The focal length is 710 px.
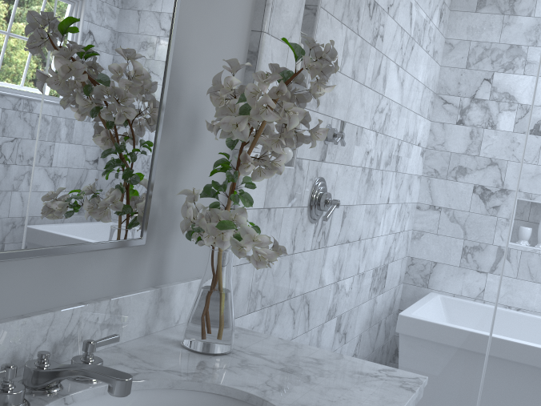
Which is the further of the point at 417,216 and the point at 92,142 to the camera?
the point at 417,216

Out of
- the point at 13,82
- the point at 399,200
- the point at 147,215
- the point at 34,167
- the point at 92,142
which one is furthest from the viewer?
the point at 399,200

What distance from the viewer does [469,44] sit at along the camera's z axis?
6.50 metres

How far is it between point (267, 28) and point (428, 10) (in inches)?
189

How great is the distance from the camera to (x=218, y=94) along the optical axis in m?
1.57

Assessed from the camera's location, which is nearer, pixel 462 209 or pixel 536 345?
pixel 536 345

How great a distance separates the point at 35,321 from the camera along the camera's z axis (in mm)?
1310

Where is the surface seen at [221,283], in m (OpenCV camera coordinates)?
(-0.11, 0.18, 1.60)

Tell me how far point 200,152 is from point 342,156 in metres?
3.57

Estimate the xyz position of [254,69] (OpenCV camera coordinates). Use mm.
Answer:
(-42, -362, 1927)

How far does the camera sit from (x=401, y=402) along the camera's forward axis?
1466 millimetres

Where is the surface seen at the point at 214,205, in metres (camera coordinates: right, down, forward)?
(-0.12, 0.01, 1.58)

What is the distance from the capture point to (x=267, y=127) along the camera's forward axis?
1613 mm

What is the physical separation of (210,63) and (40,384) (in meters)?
0.88

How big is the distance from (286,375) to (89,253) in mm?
489

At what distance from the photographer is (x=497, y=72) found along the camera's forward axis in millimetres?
6291

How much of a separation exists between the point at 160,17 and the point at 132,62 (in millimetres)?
132

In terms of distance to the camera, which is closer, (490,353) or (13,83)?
(13,83)

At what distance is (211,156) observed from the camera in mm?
1851

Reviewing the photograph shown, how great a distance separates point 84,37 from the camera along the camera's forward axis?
1.29 metres

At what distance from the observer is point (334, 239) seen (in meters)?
5.07

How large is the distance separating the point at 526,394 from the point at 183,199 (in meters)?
3.53

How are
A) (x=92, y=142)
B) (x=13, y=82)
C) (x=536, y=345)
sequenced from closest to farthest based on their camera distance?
(x=13, y=82)
(x=92, y=142)
(x=536, y=345)
